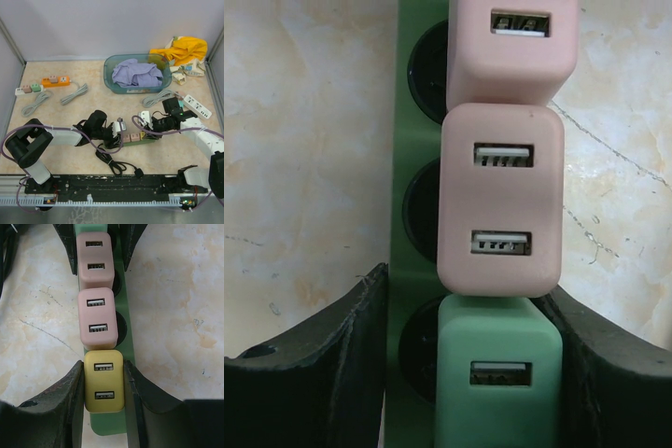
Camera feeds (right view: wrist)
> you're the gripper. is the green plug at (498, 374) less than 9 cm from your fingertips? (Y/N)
Y
